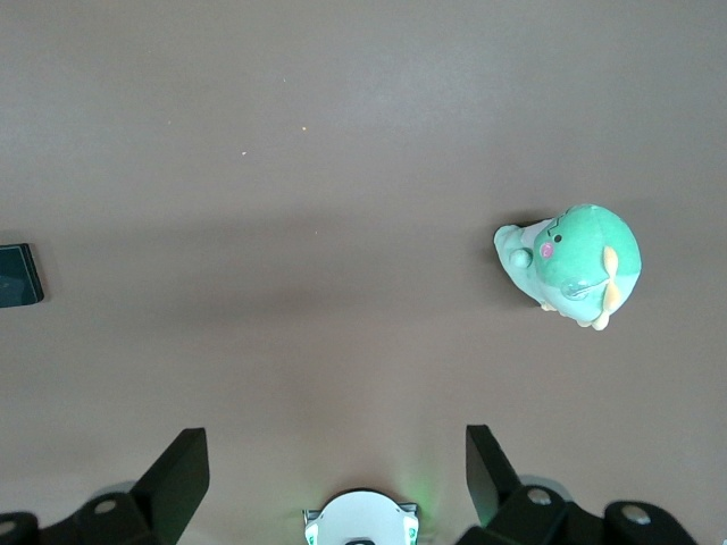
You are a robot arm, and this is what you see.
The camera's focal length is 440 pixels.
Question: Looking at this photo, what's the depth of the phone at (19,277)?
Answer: about 58.1 cm

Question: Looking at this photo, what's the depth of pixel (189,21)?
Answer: about 51.6 cm

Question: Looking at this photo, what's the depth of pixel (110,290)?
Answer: about 60.7 cm

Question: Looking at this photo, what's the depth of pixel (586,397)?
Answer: about 67.8 cm

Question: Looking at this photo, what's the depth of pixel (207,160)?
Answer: about 56.2 cm

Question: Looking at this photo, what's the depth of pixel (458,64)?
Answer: about 53.8 cm

